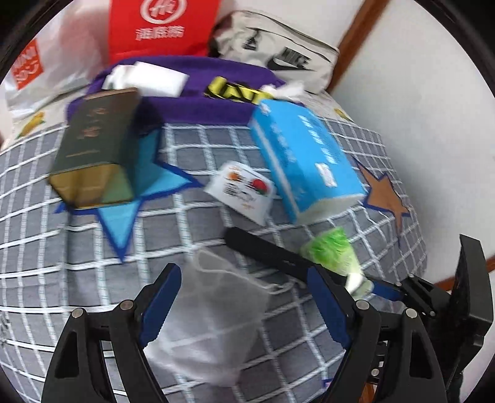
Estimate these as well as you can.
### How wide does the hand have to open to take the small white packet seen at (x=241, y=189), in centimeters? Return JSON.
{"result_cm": 7.0}

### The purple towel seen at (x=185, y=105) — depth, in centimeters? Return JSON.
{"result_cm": 20.0}

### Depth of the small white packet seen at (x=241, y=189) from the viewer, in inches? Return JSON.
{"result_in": 7.9}

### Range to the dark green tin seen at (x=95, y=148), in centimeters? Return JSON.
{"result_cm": 10.8}

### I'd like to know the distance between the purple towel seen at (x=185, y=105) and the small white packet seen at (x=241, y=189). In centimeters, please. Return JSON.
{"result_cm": 13.0}

